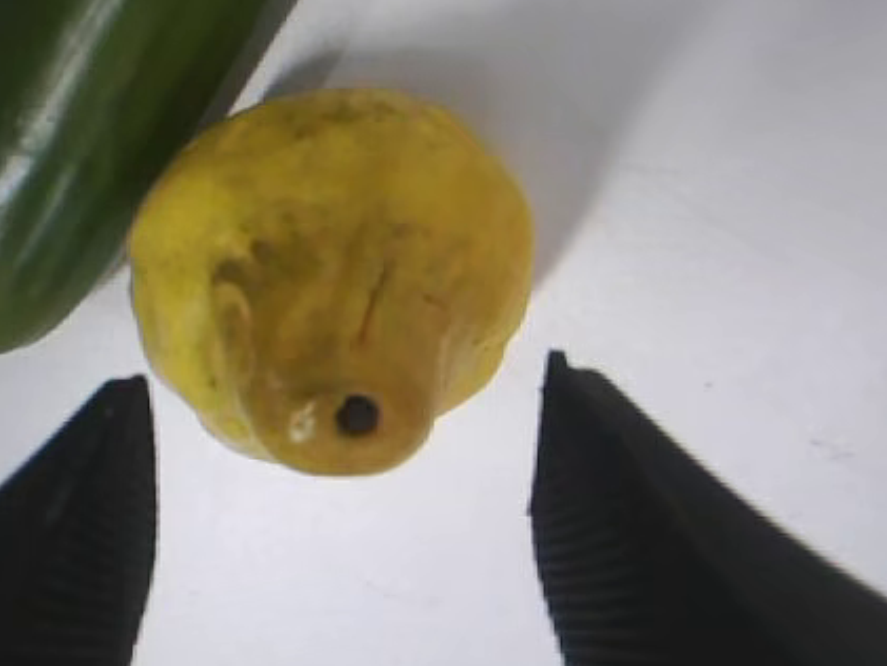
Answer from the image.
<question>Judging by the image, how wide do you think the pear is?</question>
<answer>Approximately 0.066 metres</answer>
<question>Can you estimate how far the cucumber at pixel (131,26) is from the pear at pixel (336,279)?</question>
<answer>Approximately 0.068 metres</answer>
